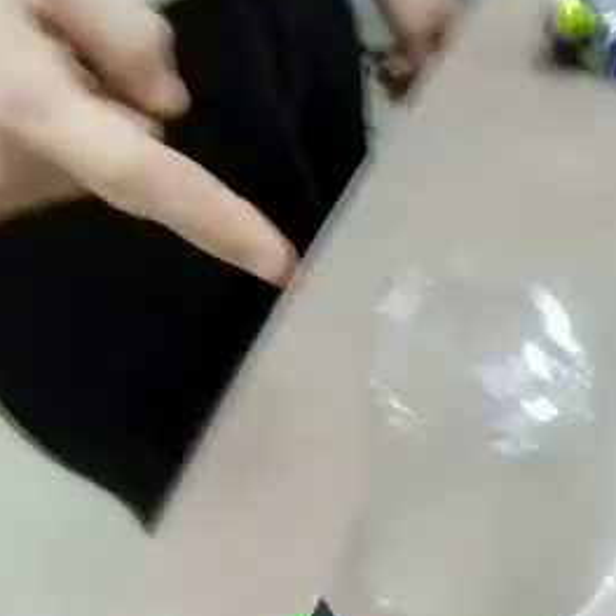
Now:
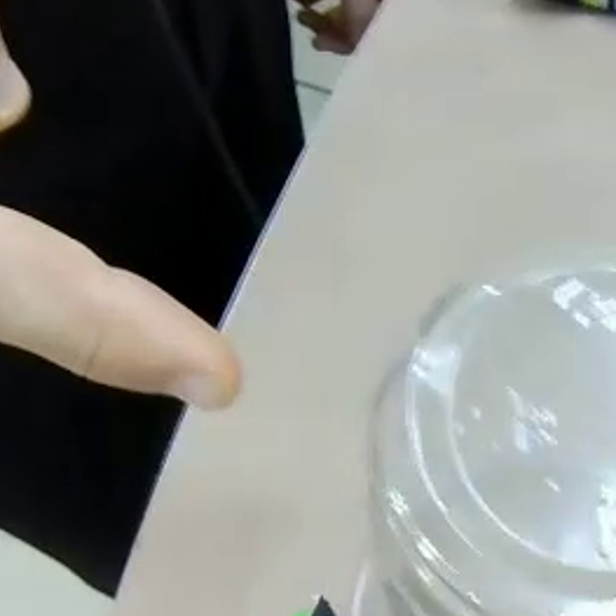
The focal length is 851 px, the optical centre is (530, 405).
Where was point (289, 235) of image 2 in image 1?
[359, 222]
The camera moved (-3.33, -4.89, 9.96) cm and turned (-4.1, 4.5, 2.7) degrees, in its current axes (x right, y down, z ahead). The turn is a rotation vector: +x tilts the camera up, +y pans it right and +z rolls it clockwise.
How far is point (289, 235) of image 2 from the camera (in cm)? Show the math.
Same point in image 1: (359, 222)
Lens distortion: too large to triangulate
Estimated depth ≈ 24.5 cm
